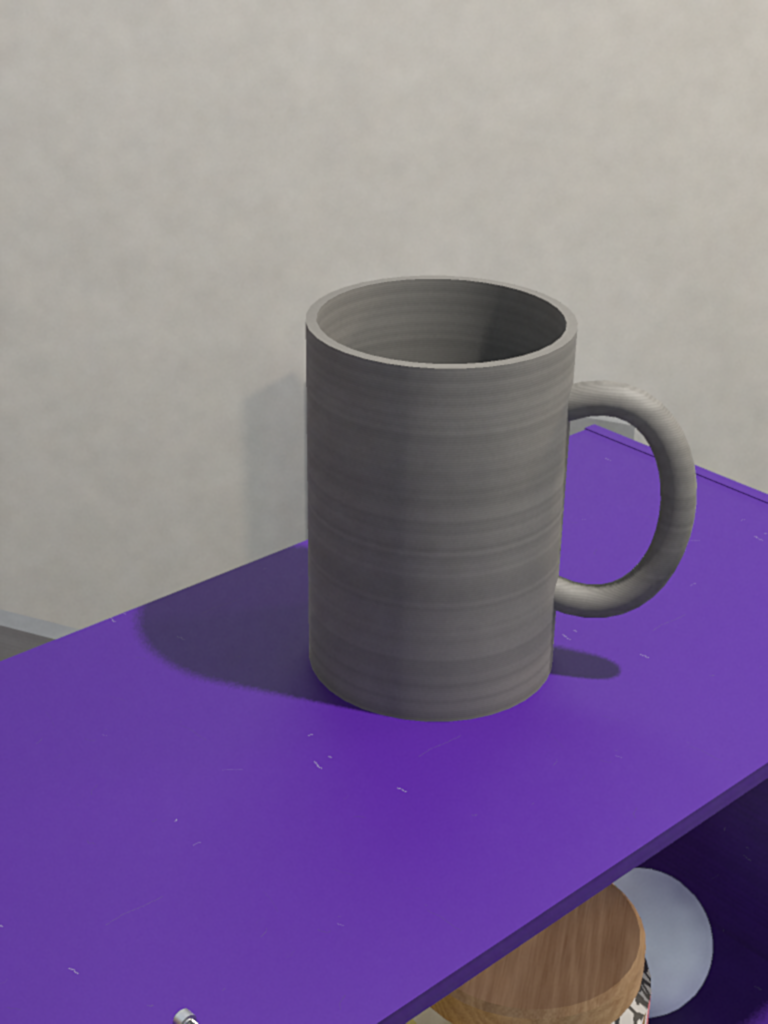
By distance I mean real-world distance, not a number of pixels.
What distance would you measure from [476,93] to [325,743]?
2131 mm

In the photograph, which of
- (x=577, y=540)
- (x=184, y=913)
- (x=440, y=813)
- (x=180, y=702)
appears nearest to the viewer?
(x=184, y=913)

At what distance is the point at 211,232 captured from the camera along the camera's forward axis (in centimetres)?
244.7

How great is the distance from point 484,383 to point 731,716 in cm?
12.8

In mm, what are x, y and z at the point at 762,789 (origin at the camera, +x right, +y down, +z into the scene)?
(150, 110, 603)

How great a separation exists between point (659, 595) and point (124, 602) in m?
2.301

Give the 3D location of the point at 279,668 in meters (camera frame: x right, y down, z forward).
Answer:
(-0.031, 0.047, 0.456)

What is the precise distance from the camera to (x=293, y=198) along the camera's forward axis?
2445 millimetres

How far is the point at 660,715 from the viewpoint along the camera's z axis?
0.436 m

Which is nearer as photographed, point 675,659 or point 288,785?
point 288,785

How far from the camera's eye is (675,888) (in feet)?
1.932

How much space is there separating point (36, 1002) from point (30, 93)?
84.83 inches

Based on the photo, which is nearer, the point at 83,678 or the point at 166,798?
the point at 166,798

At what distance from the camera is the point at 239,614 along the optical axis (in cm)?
48.3

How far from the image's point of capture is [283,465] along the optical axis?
2656 mm

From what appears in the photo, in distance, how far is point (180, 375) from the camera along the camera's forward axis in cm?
254.9

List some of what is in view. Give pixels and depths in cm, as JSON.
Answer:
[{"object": "mug", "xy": [457, 493], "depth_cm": 39.9}]

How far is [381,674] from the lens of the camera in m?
0.428
